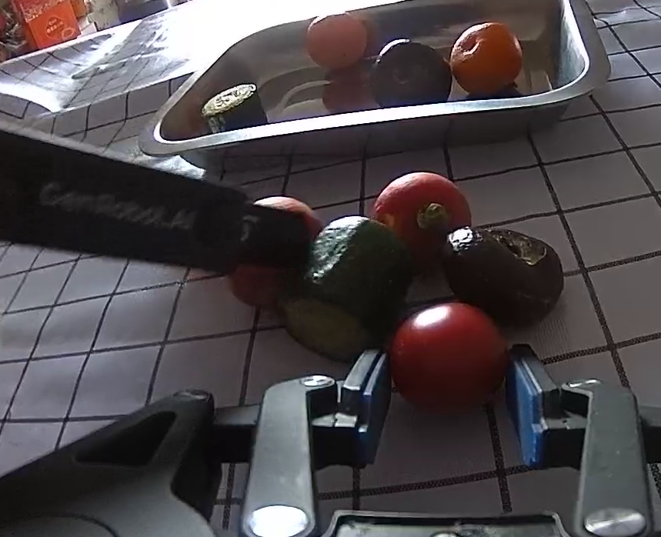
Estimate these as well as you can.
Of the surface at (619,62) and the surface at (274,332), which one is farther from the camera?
surface at (619,62)
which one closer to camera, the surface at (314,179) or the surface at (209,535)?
surface at (209,535)
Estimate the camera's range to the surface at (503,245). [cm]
17
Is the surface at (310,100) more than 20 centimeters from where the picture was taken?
Yes
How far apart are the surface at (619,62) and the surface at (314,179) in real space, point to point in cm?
19
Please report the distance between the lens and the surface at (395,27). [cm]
37
